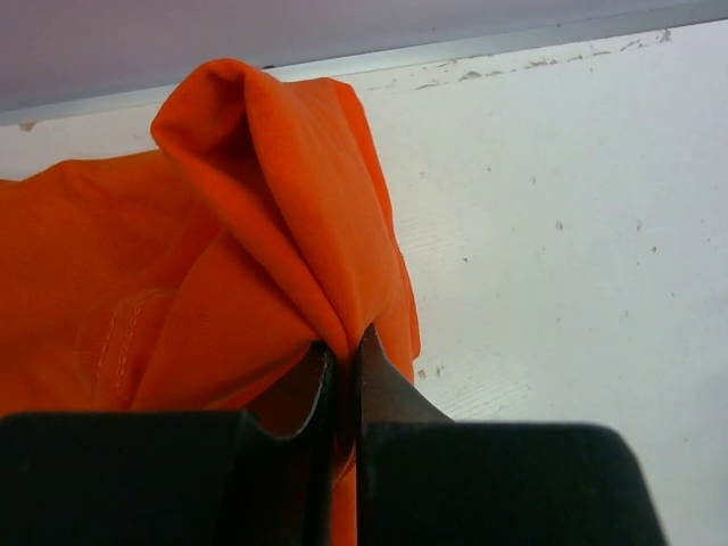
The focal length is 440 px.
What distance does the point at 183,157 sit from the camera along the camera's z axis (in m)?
0.120

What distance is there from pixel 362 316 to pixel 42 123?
0.287 metres

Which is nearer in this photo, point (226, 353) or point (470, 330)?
point (226, 353)

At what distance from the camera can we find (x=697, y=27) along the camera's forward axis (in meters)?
0.454

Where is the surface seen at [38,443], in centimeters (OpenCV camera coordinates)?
(-2.5, 1.2, 3.3)

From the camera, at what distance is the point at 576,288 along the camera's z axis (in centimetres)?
39.3

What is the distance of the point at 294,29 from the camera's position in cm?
31.3

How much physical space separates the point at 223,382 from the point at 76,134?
10.22 inches

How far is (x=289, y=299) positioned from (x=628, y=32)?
483 millimetres

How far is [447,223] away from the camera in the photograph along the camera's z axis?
362mm

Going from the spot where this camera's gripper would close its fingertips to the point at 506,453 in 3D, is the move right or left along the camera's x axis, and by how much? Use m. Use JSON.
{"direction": "right", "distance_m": 0.018}

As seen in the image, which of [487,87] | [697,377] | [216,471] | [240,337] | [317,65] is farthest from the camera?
[697,377]

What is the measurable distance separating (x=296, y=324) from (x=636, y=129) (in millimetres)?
439

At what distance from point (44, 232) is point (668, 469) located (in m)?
0.537

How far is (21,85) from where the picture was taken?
280mm

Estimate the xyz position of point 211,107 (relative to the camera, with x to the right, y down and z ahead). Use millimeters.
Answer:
(-44, -46, 121)

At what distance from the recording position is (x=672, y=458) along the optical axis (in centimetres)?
41.1

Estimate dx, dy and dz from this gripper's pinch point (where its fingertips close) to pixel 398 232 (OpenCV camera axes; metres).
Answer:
(0.030, -0.059, 0.202)

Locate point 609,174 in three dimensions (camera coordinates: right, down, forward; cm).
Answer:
(22.2, -9.5, 41.0)

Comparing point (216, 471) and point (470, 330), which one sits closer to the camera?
point (216, 471)

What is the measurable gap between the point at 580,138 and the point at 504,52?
0.104m

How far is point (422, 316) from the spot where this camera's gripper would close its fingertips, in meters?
0.209

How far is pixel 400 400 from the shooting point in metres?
0.083

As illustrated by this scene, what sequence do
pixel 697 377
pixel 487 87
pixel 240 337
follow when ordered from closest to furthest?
pixel 240 337 → pixel 487 87 → pixel 697 377

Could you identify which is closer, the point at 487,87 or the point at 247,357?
the point at 247,357

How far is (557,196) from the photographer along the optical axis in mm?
393

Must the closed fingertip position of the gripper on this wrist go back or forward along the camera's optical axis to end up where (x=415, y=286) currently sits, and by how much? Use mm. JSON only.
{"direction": "forward", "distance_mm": 202}
